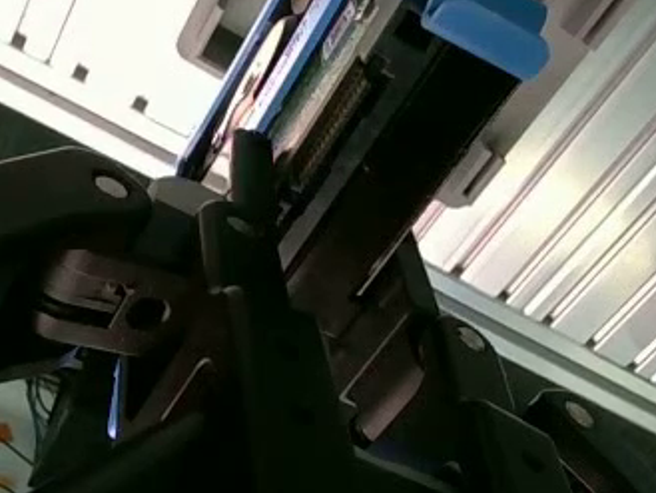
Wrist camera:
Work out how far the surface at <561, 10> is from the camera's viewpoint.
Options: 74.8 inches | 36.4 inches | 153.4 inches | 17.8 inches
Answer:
17.8 inches
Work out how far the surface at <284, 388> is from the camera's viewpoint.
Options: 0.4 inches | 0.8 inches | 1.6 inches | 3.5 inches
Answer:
3.5 inches
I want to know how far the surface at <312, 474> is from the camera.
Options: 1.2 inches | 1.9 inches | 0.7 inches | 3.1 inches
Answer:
3.1 inches
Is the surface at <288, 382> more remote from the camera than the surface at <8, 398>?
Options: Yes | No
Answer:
No
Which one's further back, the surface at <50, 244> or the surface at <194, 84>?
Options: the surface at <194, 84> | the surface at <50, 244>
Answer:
the surface at <194, 84>
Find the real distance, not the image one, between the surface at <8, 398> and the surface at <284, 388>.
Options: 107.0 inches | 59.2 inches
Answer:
59.2 inches
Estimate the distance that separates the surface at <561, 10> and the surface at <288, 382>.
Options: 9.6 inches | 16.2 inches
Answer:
16.2 inches
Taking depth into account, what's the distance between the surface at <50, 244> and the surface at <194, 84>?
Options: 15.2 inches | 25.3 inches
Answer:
15.2 inches
